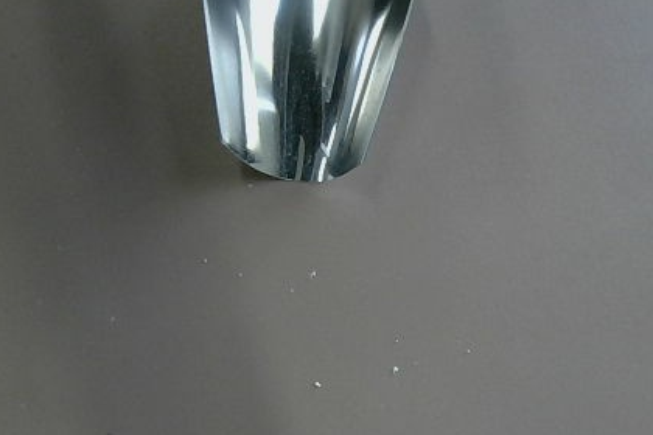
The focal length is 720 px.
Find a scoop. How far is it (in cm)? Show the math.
Position in the image: (310, 13)
Edges: (206, 20), (406, 20)
Span in pixels = 406 - 206 = 200 px
Physical span ≈ 9.1 cm
Distance = focal length * physical span / span in pixels = 720 * 9.1 / 200 = 32.8 cm
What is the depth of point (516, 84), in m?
0.362
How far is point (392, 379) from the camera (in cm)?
36.1
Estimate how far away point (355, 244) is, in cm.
36.0
